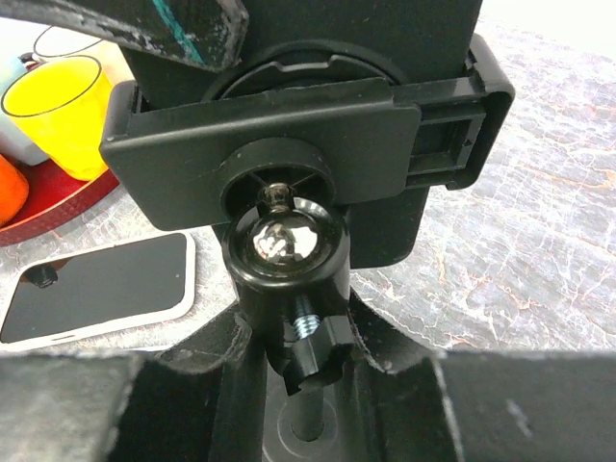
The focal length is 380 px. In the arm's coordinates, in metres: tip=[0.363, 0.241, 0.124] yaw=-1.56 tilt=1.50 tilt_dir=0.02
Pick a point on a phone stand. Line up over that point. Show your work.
Phone stand: pixel (279, 144)
Going straight down, the gripper lands at: (301, 284)
Offset right in the image ≈ 0.006 m, ignoring height (the point only appears left of the landing spot because of the viewpoint)
Offset up in the image ≈ -0.009 m, ignoring height (the point only appears above the landing spot because of the viewpoint)
Image right, in the arm's axes = (cos(yaw), sin(yaw)) = (cos(-1.56), sin(-1.56)) = (0.011, -1.000)
Image up, in the arm's axes = (-sin(yaw), cos(yaw)) = (1.000, 0.011)
Move = offset right * image right + offset up * image up = 0.006 * (0.011, -1.000) + (-0.009) * (1.000, 0.011) = (-0.009, -0.006) m
Target = tip + move = (0.363, 0.241) + (-0.009, -0.006) = (0.354, 0.235) m
Length of the move = sqrt((-0.009)^2 + (-0.006)^2) = 0.011 m
Lined up already (within 0.02 m)? 0.011 < 0.02, so yes
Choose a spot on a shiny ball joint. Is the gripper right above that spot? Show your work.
Shiny ball joint: pixel (286, 243)
Going straight down, the gripper lands at: (301, 284)
Offset right in the image ≈ 0.006 m, ignoring height (the point only appears left of the landing spot because of the viewpoint)
Offset up in the image ≈ -0.026 m, ignoring height (the point only appears above the landing spot because of the viewpoint)
Image right, in the arm's axes = (cos(yaw), sin(yaw)) = (cos(-1.56), sin(-1.56)) = (0.011, -1.000)
Image up, in the arm's axes = (-sin(yaw), cos(yaw)) = (1.000, 0.011)
Move = offset right * image right + offset up * image up = 0.006 * (0.011, -1.000) + (-0.026) * (1.000, 0.011) = (-0.026, -0.006) m
Target = tip + move = (0.363, 0.241) + (-0.026, -0.006) = (0.337, 0.235) m
Length of the move = sqrt((-0.026)^2 + (-0.006)^2) = 0.027 m
Lined up (within 0.02 m)? 0.027 >= 0.02, so no
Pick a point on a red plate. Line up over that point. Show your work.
Red plate: pixel (48, 221)
Going straight down, the gripper lands at: (301, 284)
Offset right in the image ≈ -0.244 m
Offset up in the image ≈ 0.138 m
Image right, in the arm's axes = (cos(yaw), sin(yaw)) = (cos(-1.56), sin(-1.56)) = (0.011, -1.000)
Image up, in the arm's axes = (-sin(yaw), cos(yaw)) = (1.000, 0.011)
Move = offset right * image right + offset up * image up = -0.244 * (0.011, -1.000) + 0.138 * (1.000, 0.011) = (0.135, 0.246) m
Target = tip + move = (0.363, 0.241) + (0.135, 0.246) = (0.498, 0.487) m
Length of the move = sqrt(0.135^2 + 0.246^2) = 0.281 m
Lined up already (within 0.02 m)? 0.281 >= 0.02, so no
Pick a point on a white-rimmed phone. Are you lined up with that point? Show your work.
White-rimmed phone: pixel (106, 284)
Going straight down, the gripper lands at: (301, 284)
Offset right in the image ≈ -0.166 m
Offset up in the image ≈ 0.070 m
Image right, in the arm's axes = (cos(yaw), sin(yaw)) = (cos(-1.56), sin(-1.56)) = (0.011, -1.000)
Image up, in the arm's axes = (-sin(yaw), cos(yaw)) = (1.000, 0.011)
Move = offset right * image right + offset up * image up = -0.166 * (0.011, -1.000) + 0.070 * (1.000, 0.011) = (0.068, 0.167) m
Target = tip + move = (0.363, 0.241) + (0.068, 0.167) = (0.431, 0.408) m
Length of the move = sqrt(0.068^2 + 0.167^2) = 0.180 m
Lined up (within 0.02 m)? 0.180 >= 0.02, so no
